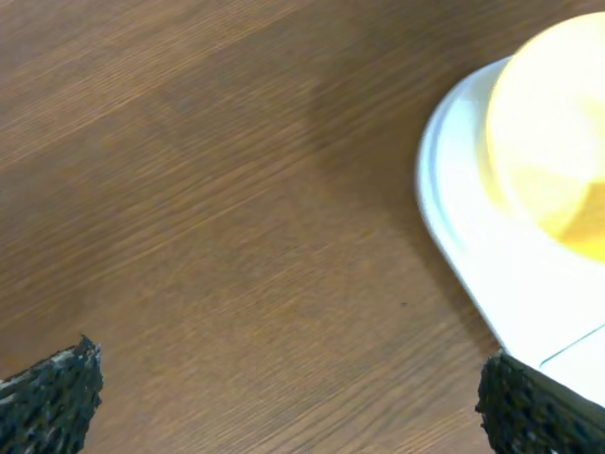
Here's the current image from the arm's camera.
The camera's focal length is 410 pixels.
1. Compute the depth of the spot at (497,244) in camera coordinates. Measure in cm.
22.3 cm from the camera.
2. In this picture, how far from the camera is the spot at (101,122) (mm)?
Approximately 285 mm.
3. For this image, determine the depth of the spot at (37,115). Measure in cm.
About 28.8 cm from the camera.
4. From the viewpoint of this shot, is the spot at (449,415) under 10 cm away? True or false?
False.
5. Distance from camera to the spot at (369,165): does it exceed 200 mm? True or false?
True.
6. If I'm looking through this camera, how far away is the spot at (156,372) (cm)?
I'd estimate 25.8 cm.
